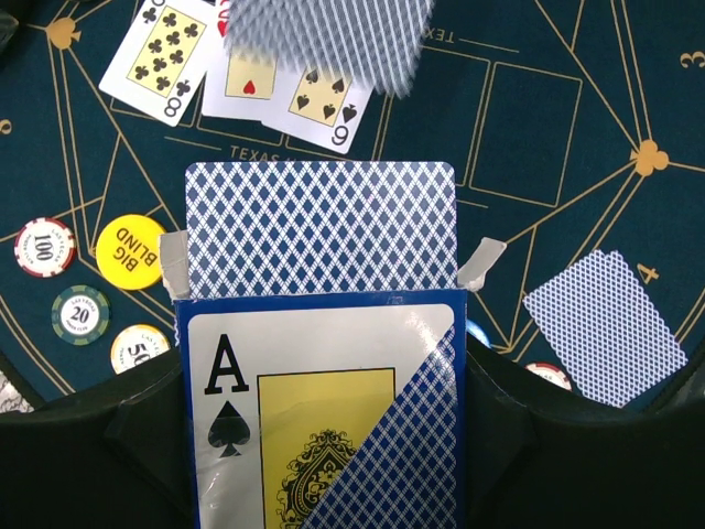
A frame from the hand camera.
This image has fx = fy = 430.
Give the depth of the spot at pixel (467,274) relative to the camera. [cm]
approximately 10.3 cm
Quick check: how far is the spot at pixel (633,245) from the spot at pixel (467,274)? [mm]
approximately 240 mm
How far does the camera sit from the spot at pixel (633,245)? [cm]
approximately 28.3 cm
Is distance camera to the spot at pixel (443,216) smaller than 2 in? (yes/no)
no
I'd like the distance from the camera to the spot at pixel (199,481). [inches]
approximately 3.7 in
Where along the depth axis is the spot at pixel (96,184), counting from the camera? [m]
approximately 0.294 m
